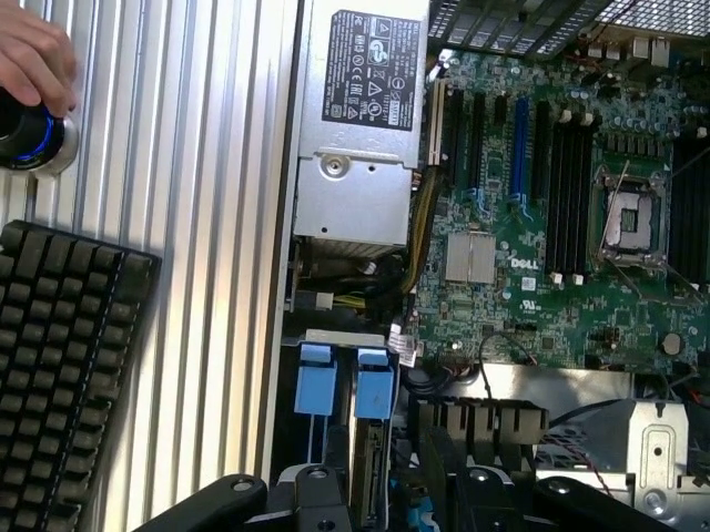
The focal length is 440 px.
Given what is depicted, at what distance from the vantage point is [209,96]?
0.40m

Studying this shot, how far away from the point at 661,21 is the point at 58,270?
1.843ft

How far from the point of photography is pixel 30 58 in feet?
1.08

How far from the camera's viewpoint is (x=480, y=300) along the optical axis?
39.1 centimetres

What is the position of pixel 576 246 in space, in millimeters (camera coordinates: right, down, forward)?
(203, -23, 397)

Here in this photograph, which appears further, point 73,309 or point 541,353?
point 541,353

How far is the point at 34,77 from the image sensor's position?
0.33 metres

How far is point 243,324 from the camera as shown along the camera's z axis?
15.59 inches

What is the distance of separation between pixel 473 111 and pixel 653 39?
171 mm

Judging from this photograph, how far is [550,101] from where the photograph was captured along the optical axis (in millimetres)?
403

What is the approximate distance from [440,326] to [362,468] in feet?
0.56

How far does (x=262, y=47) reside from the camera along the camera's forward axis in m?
0.40

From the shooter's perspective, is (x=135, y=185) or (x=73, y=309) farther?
(x=135, y=185)

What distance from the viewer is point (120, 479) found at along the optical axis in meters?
0.38

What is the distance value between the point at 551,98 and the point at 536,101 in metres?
0.01

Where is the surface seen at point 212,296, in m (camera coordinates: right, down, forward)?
(-0.128, 0.023, 0.395)

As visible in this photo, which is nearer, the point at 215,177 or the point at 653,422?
the point at 653,422

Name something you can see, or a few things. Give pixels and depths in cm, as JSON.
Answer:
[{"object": "keyboard", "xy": [67, 366], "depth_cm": 34.2}, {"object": "knob", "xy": [24, 135], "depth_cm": 33.0}]
